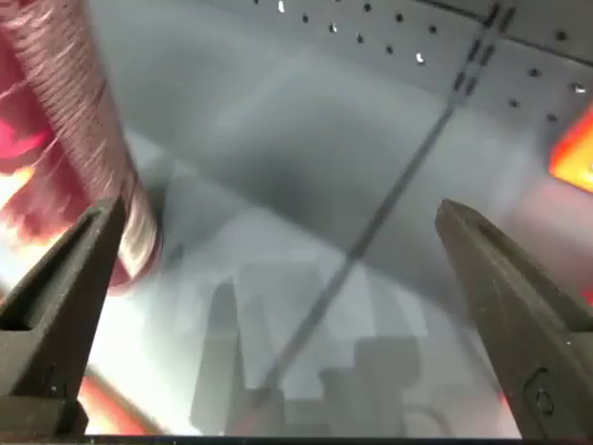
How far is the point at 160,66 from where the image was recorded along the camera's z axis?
0.988 ft

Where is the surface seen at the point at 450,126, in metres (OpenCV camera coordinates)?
(0.099, -0.062, 0.277)

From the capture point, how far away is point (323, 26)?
30.8 cm

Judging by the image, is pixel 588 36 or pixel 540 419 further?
pixel 588 36

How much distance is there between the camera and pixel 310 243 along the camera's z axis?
8.79 inches

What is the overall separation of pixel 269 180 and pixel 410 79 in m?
0.132

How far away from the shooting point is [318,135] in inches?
10.66

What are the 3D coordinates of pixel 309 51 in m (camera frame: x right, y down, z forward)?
(0.010, -0.129, 0.313)

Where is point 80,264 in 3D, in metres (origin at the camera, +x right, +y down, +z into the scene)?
(-0.047, 0.009, 0.086)

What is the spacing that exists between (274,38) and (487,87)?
0.158 m

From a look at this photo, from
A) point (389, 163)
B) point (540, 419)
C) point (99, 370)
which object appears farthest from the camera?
point (389, 163)

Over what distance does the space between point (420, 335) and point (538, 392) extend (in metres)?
0.117

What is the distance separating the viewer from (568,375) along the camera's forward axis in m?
0.075

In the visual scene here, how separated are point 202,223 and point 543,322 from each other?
0.583 ft

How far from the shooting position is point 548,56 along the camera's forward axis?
249mm

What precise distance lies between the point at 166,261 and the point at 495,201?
0.187m

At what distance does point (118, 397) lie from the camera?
18.3cm

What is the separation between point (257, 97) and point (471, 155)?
0.472 feet

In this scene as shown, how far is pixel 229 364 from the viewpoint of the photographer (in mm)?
187

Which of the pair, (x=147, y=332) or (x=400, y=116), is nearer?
(x=147, y=332)

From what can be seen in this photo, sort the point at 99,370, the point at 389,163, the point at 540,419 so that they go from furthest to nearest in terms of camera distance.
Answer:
the point at 389,163, the point at 99,370, the point at 540,419

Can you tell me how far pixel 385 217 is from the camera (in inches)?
9.23
